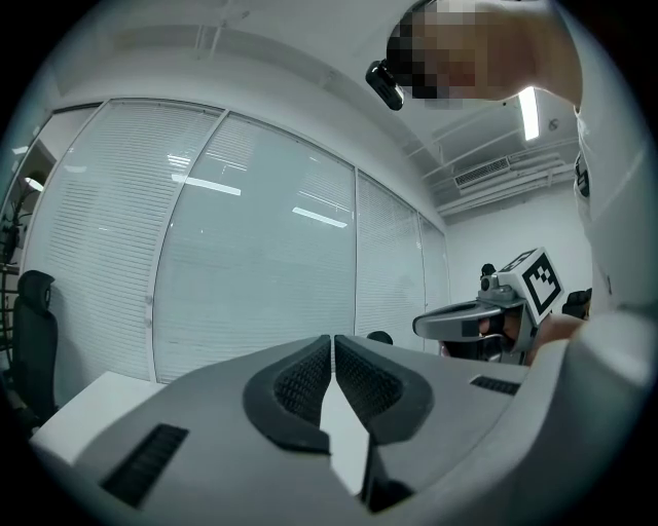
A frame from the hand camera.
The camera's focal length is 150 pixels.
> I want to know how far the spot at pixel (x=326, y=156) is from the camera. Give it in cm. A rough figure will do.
Roughly 108 cm from the viewpoint.
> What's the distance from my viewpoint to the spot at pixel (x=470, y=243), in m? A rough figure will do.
That's 2.04 m.
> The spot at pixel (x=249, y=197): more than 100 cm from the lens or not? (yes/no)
No.
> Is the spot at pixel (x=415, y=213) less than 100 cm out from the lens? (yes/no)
No.
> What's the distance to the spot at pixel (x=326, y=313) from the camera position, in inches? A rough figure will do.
Its depth is about 34 in.
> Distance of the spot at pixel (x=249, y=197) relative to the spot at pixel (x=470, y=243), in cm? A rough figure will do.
Just about 304 cm.
